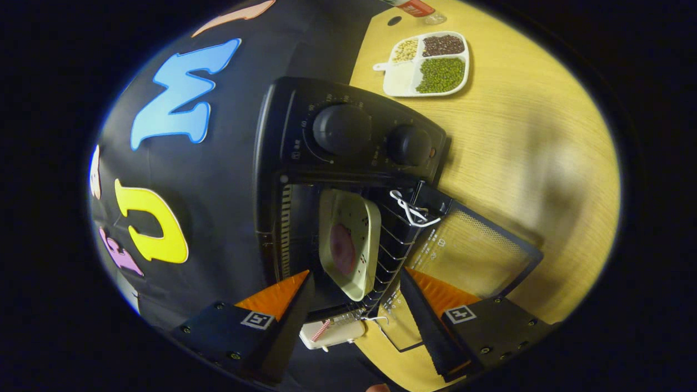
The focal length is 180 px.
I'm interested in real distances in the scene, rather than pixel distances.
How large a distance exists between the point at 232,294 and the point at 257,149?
697mm

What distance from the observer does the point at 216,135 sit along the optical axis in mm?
285

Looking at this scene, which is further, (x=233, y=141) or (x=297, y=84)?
(x=233, y=141)

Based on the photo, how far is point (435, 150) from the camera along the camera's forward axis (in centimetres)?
15.8

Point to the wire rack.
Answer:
[392, 245]

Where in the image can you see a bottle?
(412,4)

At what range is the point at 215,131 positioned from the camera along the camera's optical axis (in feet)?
0.920

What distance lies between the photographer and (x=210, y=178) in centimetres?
31.7

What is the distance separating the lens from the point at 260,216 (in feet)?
0.358

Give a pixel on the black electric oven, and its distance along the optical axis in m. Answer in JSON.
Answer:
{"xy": [306, 162], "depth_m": 0.107}

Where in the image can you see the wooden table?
(523, 151)

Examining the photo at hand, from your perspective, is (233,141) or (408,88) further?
(233,141)

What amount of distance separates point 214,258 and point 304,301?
51.2 centimetres

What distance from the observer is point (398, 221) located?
167mm

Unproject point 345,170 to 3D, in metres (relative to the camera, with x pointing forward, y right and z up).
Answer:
(0.123, -0.002, 0.020)

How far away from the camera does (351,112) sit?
0.094m

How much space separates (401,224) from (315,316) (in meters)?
0.208

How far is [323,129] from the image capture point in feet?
0.303

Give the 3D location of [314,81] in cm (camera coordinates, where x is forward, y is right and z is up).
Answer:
(8.5, -2.1, 7.8)

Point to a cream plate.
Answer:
(359, 217)

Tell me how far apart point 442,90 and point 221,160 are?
429mm

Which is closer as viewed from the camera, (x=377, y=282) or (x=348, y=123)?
(x=348, y=123)
